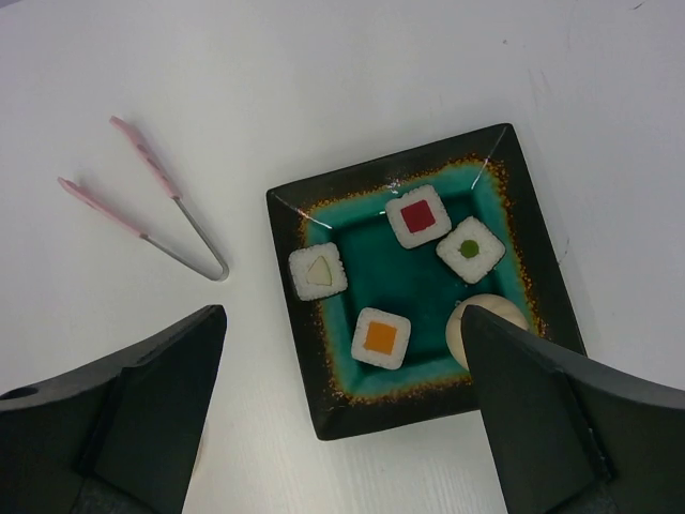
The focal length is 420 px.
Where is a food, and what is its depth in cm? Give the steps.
Position in the image: (380, 337)
Edges: (373, 364), (388, 312)
Apparent size = √((388 − 373)² + (364 − 312)²) = 54 px
Real size ≈ 4.0 cm
Depth = focal length × real size ÷ apparent size = 420 × 4.0 ÷ 54 = 31.1 cm
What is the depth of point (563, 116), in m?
0.346
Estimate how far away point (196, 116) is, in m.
0.389
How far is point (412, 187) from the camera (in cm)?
34.0
